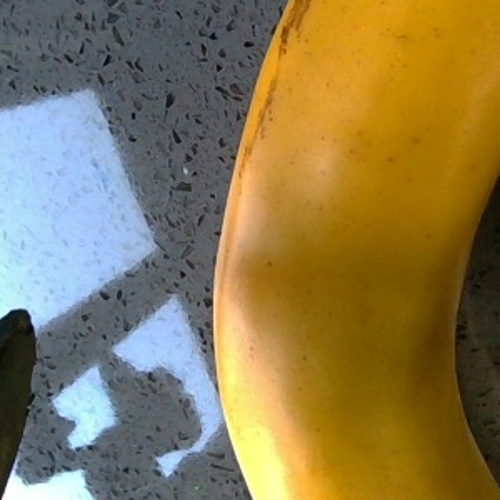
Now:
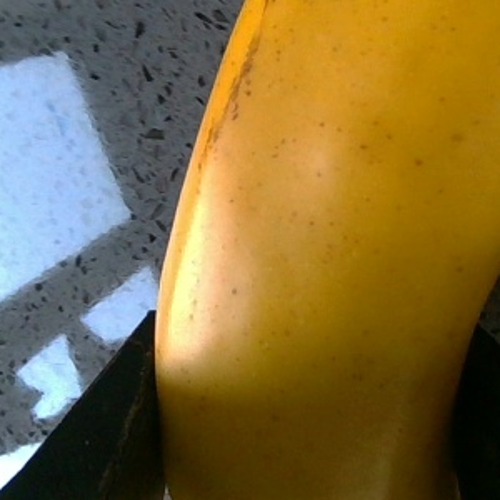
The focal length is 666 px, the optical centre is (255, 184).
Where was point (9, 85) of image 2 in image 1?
[60, 147]
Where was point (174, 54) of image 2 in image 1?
[198, 120]
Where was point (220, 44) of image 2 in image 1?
[237, 112]
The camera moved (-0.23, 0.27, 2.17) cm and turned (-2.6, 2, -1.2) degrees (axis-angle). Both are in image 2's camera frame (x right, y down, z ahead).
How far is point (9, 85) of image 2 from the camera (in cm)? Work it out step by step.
Same point in image 1: (60, 147)
Lens distortion: small
Corrected for the turn = (60, 147) rotated by (2.6, -2, 1.2) degrees = (35, 112)
Disparity in y = 112 − 85 = 27 px
Pixels from centre = 112 − 184 = -72 px
Depth = (focal length × move down − pixels from centre × move ahead) / disparity = (666 × 0.27 − (-72) × 2.17) / 27 = (179.82 − (-156.24)) / 27 = 336.06 / 27 = 12.4 cm
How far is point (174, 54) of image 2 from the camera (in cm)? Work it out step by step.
Same point in image 1: (198, 120)
Lens distortion: small
Corrected for the turn = (198, 120) rotated by (2.6, -2, 1.2) degrees = (176, 88)
Disparity in y = 88 − 54 = 34 px
Pixels from centre = 88 − 184 = -96 px
Depth = (focal length × move down − pixels from centre × move ahead) / disparity = (666 × 0.27 − (-96) × 2.17) / 34 = (179.82 − (-208.32)) / 34 = 388.14 / 34 = 11.4 cm
